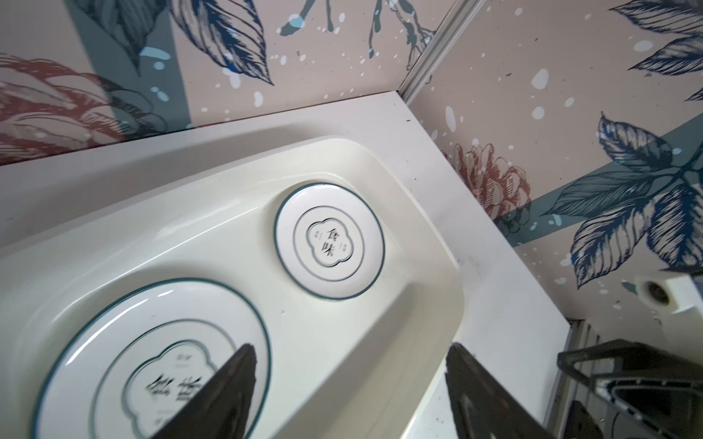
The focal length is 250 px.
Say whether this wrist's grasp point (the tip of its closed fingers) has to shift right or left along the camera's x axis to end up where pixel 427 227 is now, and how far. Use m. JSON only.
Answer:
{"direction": "right", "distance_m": 0.123}

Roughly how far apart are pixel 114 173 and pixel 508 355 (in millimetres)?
682

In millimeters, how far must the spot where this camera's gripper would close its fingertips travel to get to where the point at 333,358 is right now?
270

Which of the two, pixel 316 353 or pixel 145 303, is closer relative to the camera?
pixel 145 303

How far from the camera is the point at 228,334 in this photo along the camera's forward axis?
0.278m

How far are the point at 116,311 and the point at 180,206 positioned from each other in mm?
109

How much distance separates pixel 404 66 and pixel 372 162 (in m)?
0.381

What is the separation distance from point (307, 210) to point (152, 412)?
268 mm

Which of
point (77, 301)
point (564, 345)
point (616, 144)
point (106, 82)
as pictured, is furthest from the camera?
point (564, 345)

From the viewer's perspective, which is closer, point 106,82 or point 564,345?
point 106,82

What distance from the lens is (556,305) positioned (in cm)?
65.0

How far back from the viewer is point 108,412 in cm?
21.8

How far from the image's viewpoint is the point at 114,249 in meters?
0.252

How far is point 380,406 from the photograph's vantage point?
0.295 meters

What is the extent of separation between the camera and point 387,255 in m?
0.435

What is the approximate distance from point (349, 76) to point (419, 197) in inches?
11.42

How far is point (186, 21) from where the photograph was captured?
29.0 cm

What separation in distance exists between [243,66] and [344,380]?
444 millimetres

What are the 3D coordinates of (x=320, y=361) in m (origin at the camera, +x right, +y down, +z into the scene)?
(-0.038, 0.179, 0.322)

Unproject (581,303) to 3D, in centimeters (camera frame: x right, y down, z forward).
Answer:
(56.8, 20.4, 60.5)

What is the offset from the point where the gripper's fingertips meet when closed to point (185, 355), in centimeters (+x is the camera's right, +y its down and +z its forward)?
(-16.9, 8.6, 16.2)

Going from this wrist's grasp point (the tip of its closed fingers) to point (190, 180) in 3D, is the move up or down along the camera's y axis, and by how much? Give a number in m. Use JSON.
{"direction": "up", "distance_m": 0.084}

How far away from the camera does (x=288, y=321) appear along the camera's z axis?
326 mm

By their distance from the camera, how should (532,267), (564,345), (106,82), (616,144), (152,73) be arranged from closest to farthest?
(106,82) < (152,73) < (616,144) < (564,345) < (532,267)

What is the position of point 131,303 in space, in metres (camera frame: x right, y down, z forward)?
(-0.218, 0.083, 0.248)

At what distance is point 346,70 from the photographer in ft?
1.712
